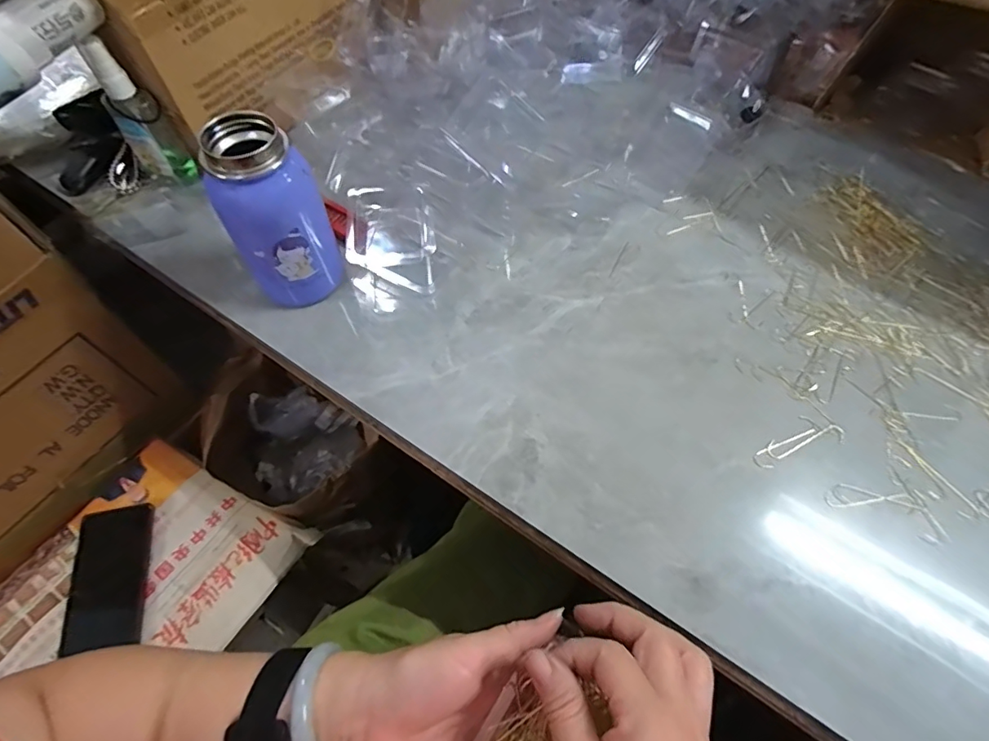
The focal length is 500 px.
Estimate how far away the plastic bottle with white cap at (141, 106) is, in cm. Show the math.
Edges: (89, 36), (178, 180)
Real size: about 15.8 cm
Size in pixels = sqrt((178 - 89)^2 + (180 - 36)^2) = 169 px
Distance from the camera = focal length * real size / size in pixels = 500 * 15.8 / 169 = 46.7 cm
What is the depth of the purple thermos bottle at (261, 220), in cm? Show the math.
Edges: (224, 113), (319, 302)
Real size: about 16.4 cm
Size in pixels = sqrt((319 - 224)^2 + (302 - 113)^2) = 212 px
Distance from the camera = focal length * real size / size in pixels = 500 * 16.4 / 212 = 38.7 cm
